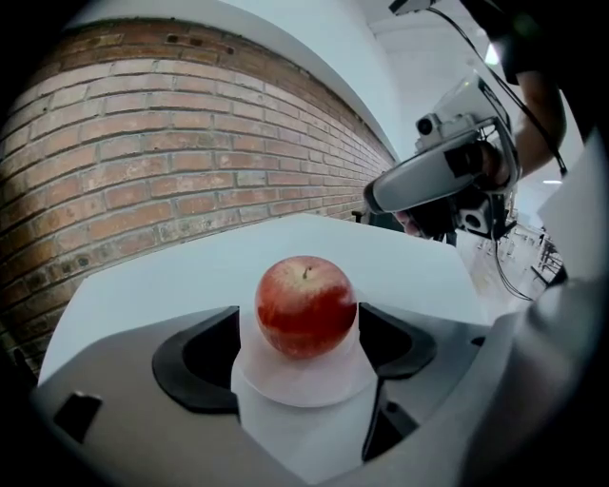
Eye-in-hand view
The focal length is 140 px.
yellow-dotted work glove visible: N
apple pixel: (304, 304)
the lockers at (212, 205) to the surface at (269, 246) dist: Not found
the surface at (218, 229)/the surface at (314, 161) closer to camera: The surface at (218, 229)
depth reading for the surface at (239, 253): 0.284 m
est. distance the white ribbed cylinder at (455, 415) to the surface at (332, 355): Can't see any white ribbed cylinder
